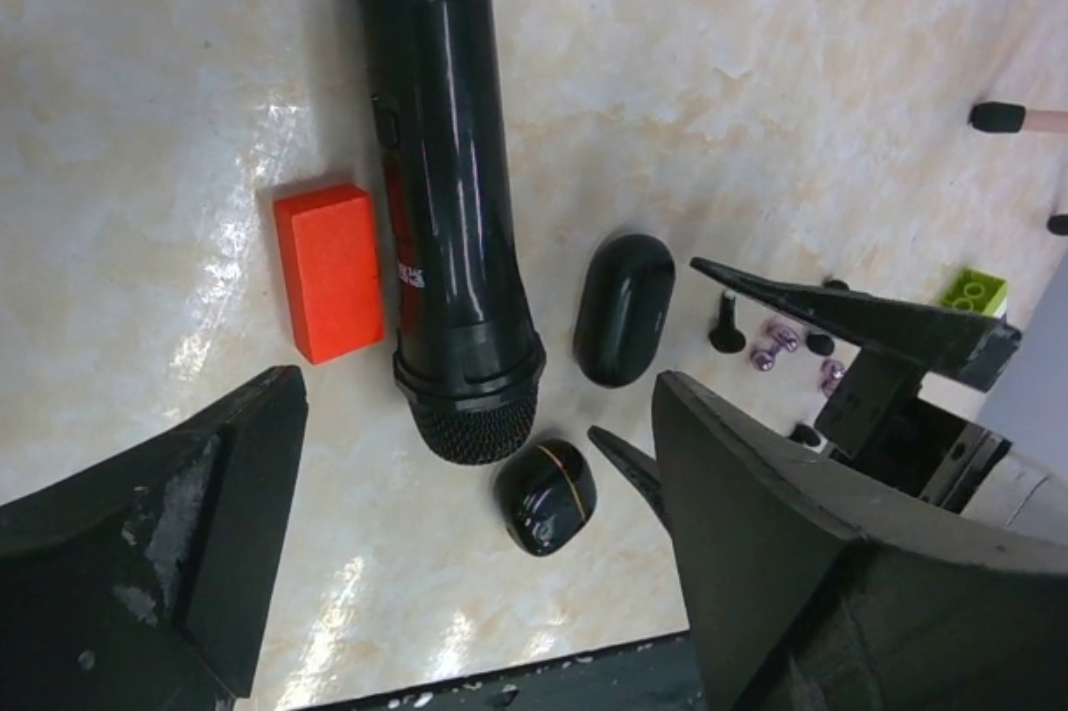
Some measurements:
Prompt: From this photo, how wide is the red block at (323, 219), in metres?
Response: About 0.028 m.

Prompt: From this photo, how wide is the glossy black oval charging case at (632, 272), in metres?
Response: About 0.036 m.

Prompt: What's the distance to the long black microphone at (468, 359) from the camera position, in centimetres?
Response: About 23.0 cm.

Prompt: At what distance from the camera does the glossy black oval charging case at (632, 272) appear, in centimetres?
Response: About 29.8 cm.

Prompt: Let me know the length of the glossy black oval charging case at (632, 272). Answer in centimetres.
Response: About 6.5 cm.

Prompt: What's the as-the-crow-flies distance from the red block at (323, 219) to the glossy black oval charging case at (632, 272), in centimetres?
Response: About 13.6 cm.

